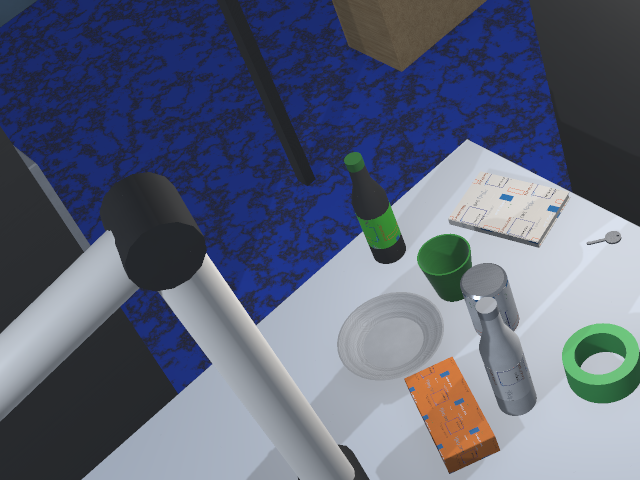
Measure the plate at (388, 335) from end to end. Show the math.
Real span ≈ 17.9 cm
Opposite edges: (338, 353), (442, 318)
Apparent span = √((442 - 338)² + (353 - 318)²) = 110 px
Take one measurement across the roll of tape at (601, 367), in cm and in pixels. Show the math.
Real span ≈ 12.2 cm
Opposite edges: (601, 323), (601, 403)
Apparent span = 403 - 323 = 80 px
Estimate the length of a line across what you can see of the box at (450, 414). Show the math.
Real span ≈ 8.2 cm
Opposite edges: (427, 426), (476, 402)
Apparent span = √((476 - 427)² + (426 - 402)²) = 55 px
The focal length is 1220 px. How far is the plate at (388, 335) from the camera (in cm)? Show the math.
Depth = focal length · real span / apparent span = 1220 · 17.9 / 110 = 198.5 cm
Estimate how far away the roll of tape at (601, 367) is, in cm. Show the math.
Depth = focal length · real span / apparent span = 1220 · 12.2 / 80 = 186.1 cm
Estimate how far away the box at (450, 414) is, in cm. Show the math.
Depth = focal length · real span / apparent span = 1220 · 8.2 / 55 = 181.9 cm
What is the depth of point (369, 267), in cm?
212.8
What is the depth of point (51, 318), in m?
1.28
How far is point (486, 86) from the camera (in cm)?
354.2
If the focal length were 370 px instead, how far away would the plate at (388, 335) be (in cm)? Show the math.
Depth = focal length · real span / apparent span = 370 · 17.9 / 110 = 60.2 cm
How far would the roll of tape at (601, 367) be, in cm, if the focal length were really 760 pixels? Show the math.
Depth = focal length · real span / apparent span = 760 · 12.2 / 80 = 115.9 cm
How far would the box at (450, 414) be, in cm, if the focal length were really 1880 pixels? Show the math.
Depth = focal length · real span / apparent span = 1880 · 8.2 / 55 = 280.3 cm
